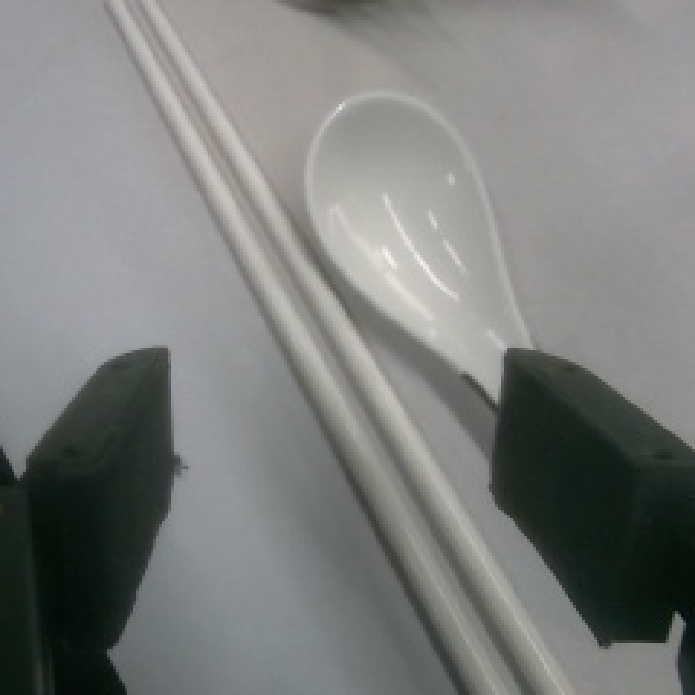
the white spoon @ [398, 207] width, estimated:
39 mm.
